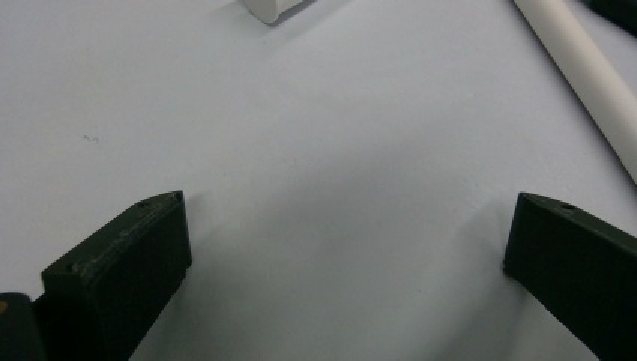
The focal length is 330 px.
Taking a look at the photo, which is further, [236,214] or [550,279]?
[236,214]

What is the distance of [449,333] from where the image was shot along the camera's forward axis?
90 millimetres

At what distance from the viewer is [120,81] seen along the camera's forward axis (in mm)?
130

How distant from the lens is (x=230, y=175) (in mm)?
111

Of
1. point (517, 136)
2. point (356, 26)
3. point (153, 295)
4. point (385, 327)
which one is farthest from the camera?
point (356, 26)

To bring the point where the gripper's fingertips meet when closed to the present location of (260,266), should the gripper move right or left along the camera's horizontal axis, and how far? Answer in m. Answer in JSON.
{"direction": "left", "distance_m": 0.027}

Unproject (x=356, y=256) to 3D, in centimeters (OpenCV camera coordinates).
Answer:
(1.2, 2.3, 9.9)

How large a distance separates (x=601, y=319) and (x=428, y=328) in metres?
0.039

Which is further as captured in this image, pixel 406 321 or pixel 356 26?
pixel 356 26

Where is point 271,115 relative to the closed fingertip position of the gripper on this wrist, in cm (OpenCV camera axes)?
(-2.7, -3.2, 0.9)

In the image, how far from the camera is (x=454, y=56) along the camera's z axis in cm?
13.4

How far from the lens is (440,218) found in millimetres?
104

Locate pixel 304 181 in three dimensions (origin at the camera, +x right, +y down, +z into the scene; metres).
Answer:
(-0.005, 0.000, 0.110)

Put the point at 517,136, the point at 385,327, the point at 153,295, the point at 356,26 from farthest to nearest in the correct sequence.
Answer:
the point at 356,26 → the point at 517,136 → the point at 385,327 → the point at 153,295

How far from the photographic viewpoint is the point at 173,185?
110mm

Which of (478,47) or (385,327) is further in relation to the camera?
(478,47)

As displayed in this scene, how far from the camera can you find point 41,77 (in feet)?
0.433

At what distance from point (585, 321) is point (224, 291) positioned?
8.7 centimetres

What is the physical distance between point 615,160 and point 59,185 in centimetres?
19.2

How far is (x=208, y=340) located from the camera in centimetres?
9.0

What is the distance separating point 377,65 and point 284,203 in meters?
0.069

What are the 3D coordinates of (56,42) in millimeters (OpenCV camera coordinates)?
(-114, -60, 141)

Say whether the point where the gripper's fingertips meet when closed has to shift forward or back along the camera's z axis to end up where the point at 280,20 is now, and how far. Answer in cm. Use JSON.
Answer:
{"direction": "forward", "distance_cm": 3.1}

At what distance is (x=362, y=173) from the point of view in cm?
11.1

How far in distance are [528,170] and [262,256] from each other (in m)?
0.093

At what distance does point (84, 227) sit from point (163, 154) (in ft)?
0.110

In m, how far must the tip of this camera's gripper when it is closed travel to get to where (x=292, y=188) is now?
0.020
